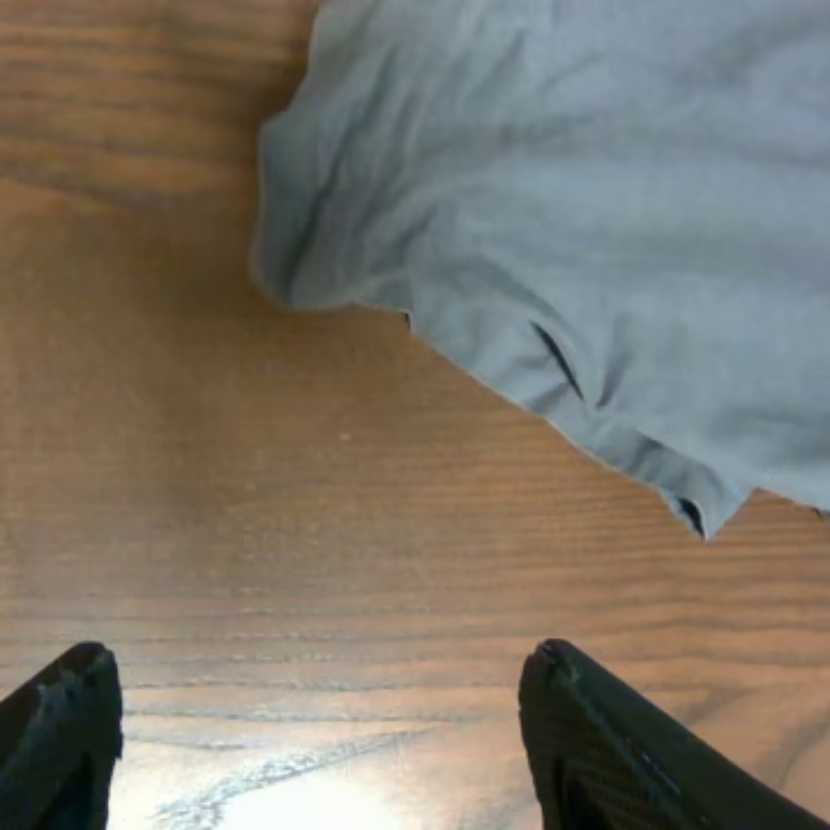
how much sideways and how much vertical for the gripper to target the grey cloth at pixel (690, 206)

right by 13.4 cm; up by 2.2 cm

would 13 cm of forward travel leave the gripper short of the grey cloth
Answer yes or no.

yes

